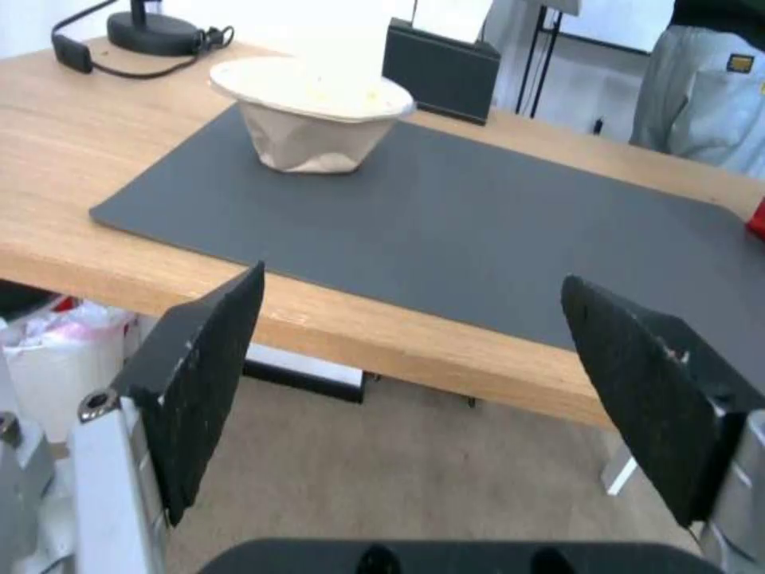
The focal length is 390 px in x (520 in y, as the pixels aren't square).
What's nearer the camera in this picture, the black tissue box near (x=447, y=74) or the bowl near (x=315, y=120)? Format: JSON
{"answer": "bowl"}
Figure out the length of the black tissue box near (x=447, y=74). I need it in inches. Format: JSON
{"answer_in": 7.5}
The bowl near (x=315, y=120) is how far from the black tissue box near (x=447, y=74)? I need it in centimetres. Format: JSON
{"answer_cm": 37.6}
